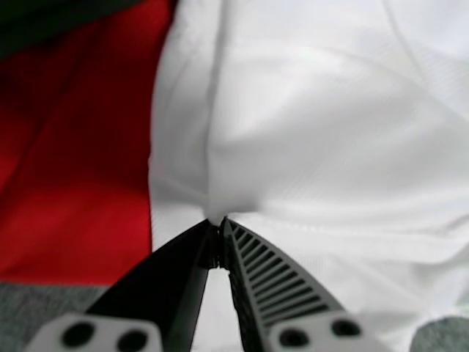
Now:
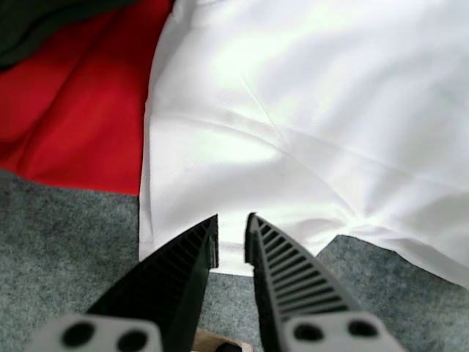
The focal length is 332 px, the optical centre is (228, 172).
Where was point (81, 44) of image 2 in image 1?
[55, 85]
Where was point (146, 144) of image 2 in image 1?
[154, 212]
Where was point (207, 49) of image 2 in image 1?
[229, 75]
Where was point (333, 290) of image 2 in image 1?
on the gripper
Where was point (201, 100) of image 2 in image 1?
[226, 145]
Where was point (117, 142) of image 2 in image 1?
[113, 214]
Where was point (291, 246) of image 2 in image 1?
on the gripper
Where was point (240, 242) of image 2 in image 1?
hidden
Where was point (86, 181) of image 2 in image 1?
[73, 272]
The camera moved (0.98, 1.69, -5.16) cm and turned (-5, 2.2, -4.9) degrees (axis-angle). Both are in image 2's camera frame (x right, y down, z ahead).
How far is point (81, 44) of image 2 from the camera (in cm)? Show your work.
Match in image 1: (55, 85)
Lens distortion: small
Without the rotation = (55, 85) rotated by (5, -2.2, 4.9) degrees = (43, 35)
Parallax in x = 43 - 81 = -38 px
Pixels from centre = 43 - 228 = -185 px
Depth = (focal length * move right - pixels from centre * move ahead) / parallax = (332 * 0.98 - (-185) * (-5.16)) / (-38) = (325.36 - 954.6) / (-38) = -629.24 / (-38) = 16.6 cm
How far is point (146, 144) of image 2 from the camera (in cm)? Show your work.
Match in image 1: (154, 212)
Lens distortion: small
Without the rotation = (154, 212) rotated by (5, -2.2, 4.9) degrees = (139, 176)
Parallax in y = 176 - 144 = 32 px
Pixels from centre = 176 - 172 = 4 px
Depth = (focal length * move down - pixels from centre * move ahead) / parallax = (332 * 1.69 - 4 * (-5.16)) / 32 = (561.08 - (-20.64)) / 32 = 581.72 / 32 = 18.2 cm
